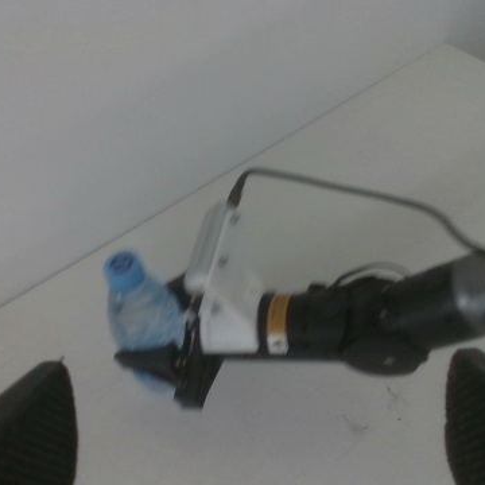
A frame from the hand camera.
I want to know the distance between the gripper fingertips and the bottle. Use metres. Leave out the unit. 0.369
